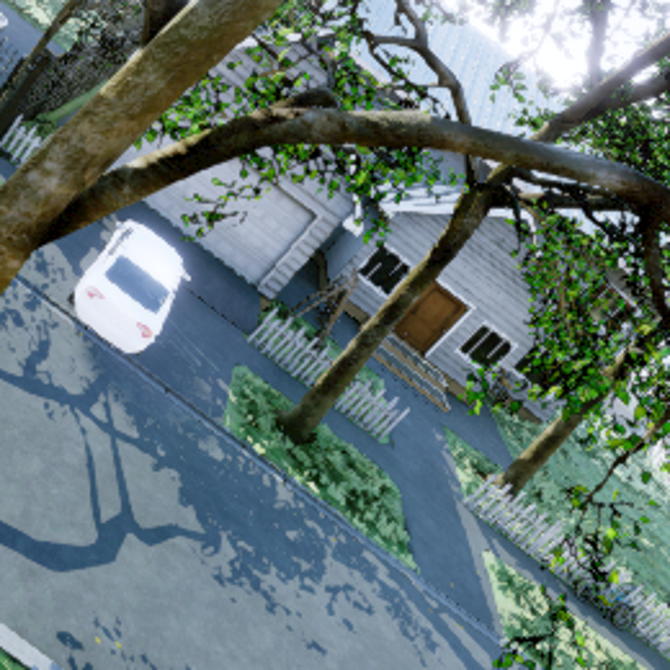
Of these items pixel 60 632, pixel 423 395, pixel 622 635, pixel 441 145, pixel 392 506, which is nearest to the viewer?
pixel 441 145

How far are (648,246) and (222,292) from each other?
48.9 ft

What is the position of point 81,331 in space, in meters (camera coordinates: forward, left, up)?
(14.74, 4.68, 0.06)

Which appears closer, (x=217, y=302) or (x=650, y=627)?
(x=217, y=302)

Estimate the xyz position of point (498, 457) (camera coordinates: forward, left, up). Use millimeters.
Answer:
(26467, -4401, -3315)

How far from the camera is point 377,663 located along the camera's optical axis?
14.0 meters

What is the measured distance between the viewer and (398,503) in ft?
62.4

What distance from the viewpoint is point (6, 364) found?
12244mm

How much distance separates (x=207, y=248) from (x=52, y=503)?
10889mm

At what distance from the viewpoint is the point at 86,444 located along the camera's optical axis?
1234 centimetres

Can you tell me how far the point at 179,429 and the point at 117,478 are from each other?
2.49 m

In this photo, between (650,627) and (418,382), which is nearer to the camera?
(650,627)

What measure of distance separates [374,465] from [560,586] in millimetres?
5787

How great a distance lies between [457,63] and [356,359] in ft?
53.6

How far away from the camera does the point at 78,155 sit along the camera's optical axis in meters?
4.84

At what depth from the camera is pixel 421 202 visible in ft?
85.9

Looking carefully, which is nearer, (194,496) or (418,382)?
(194,496)

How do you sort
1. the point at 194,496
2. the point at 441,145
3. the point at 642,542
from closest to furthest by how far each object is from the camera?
the point at 441,145
the point at 194,496
the point at 642,542

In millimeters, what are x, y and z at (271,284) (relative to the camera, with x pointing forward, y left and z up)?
(21152, 1689, 1332)

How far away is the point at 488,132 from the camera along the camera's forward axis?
5462 millimetres

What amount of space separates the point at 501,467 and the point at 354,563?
416 inches

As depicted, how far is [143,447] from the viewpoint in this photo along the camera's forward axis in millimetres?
13461

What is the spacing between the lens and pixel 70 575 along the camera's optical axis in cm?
1023
